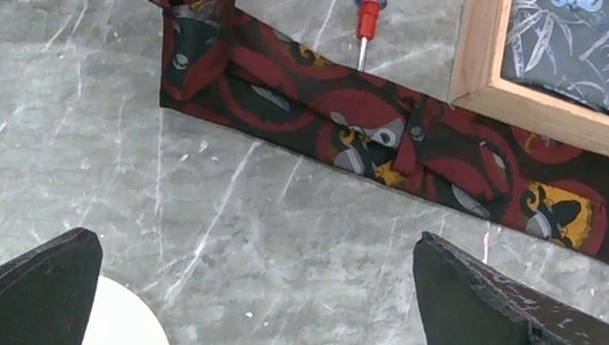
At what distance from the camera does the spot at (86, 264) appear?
Estimated at 14 cm.
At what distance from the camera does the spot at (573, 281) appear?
Estimated at 39 cm.
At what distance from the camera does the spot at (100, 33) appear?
Estimated at 33 cm.
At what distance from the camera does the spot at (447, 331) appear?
Estimated at 12 cm.
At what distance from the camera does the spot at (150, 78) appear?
Estimated at 33 cm.
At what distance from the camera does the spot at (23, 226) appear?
Estimated at 30 cm.
